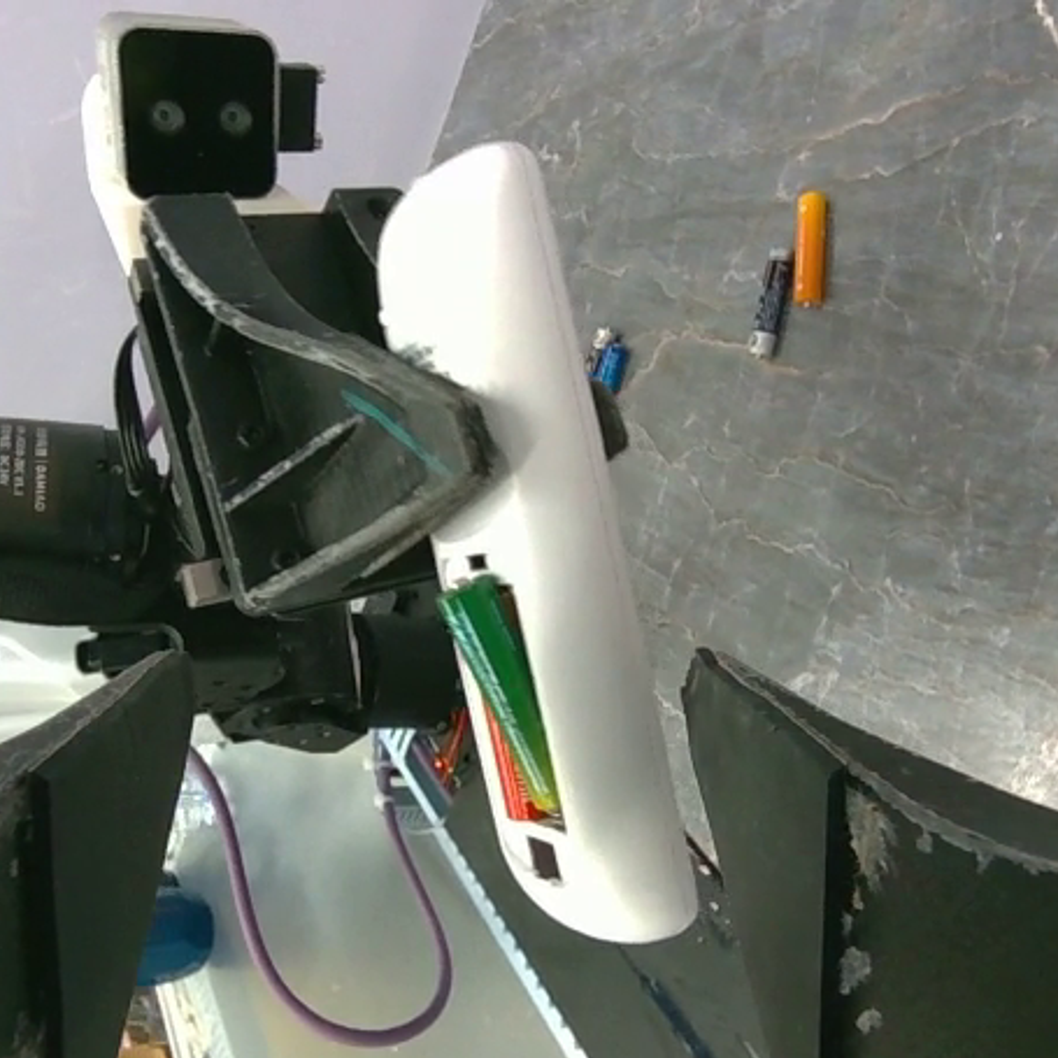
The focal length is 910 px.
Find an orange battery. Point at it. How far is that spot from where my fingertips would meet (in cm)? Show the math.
Where the fingertips would meet: pixel (435, 671), depth ~ 14.9 cm
Orange battery: pixel (812, 203), depth ~ 34.7 cm
Ahead = object depth - fingertip depth = 34.7 - 14.9 = 19.8 cm
Right of the fingertips ~ 14.2 cm
Down from the fingertips ~ -15.5 cm
Total distance = sqrt(ahead**2 + right**2 + down**2) = sqrt(19.8**2 + 14.2**2 + (-15.5)**2) = 28.9 cm
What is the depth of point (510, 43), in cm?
54.2
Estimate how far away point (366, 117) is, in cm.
63.6
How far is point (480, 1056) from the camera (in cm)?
47.2
